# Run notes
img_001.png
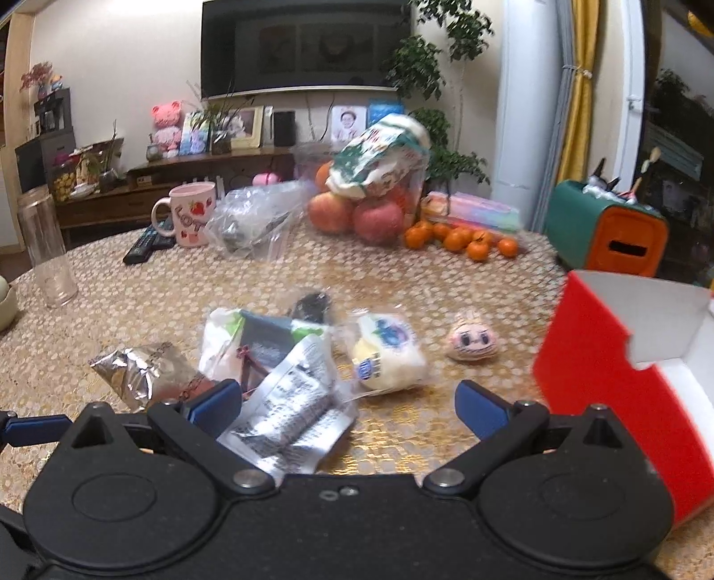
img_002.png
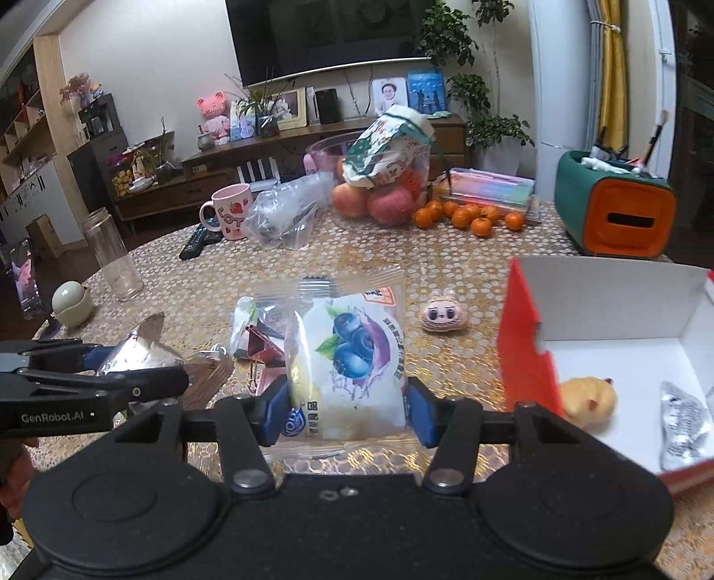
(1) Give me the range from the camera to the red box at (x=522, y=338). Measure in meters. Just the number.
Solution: 0.239
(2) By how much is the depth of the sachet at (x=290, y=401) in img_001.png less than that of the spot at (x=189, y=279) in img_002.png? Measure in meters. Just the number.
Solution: 0.347
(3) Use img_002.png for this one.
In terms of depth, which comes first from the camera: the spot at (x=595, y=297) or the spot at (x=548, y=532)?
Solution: spot at (x=548, y=532)
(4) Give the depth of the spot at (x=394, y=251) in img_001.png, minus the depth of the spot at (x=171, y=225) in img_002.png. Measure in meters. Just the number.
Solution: -1.622
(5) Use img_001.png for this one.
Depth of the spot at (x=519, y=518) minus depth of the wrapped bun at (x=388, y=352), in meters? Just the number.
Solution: -0.207
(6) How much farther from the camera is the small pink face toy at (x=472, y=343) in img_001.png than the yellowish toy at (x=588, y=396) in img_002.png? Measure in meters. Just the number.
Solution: 0.078
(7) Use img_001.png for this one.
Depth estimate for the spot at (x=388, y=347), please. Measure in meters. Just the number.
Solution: 0.253
